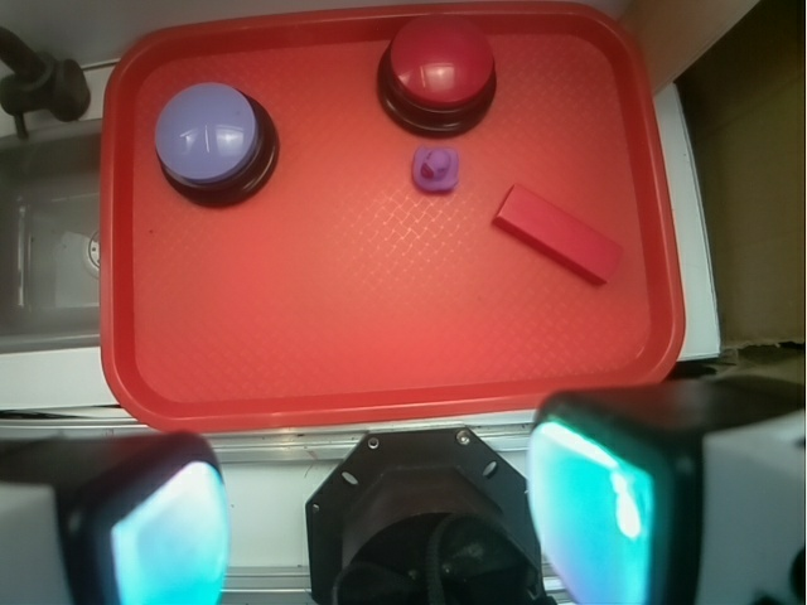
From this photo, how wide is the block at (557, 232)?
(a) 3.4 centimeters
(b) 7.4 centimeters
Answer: a
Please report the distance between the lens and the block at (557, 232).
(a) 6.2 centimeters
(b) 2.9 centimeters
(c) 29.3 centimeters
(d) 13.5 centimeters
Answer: c
